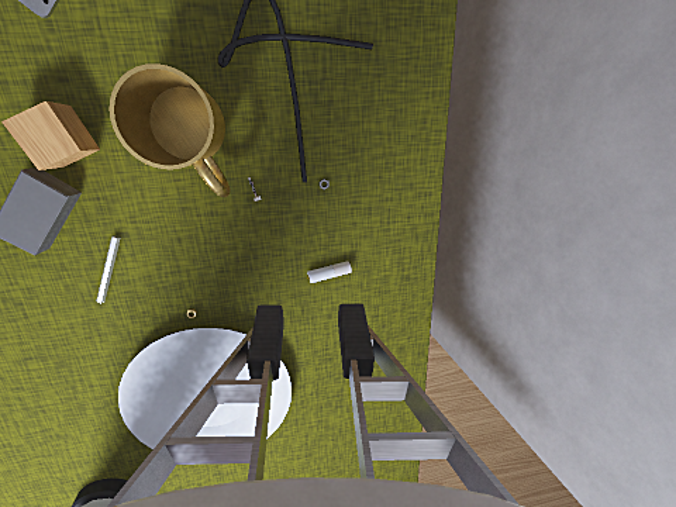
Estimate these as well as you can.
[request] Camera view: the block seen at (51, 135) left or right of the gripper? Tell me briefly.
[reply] The block seen at (51, 135) lies to the gripper's left.
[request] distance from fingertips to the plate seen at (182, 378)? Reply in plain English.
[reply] Distance from the fingertips to the plate seen at (182, 378): 35.0 centimetres.
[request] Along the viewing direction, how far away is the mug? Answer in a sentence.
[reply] Relative to the camera, the mug sits at a depth of 29.7 centimetres.
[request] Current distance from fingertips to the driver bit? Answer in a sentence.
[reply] The distance from the fingertips to the driver bit is 30.7 centimetres.
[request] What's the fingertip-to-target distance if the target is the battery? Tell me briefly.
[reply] The battery sits 25.5 centimetres from the gripper's fingertips.
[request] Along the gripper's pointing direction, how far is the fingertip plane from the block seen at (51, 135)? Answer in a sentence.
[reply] Along where the gripper points, the separation between its tips and the block seen at (51, 135) is 19.3 centimetres.
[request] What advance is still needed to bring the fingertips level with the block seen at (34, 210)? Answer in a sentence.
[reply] Only counting the approach direction, the block seen at (34, 210) is forward of the fingertip plane by 18.2 centimetres.
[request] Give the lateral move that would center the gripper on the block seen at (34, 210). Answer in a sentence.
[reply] To line the gripper up with the block seen at (34, 210), it needs to move 24.8 centimetres left.
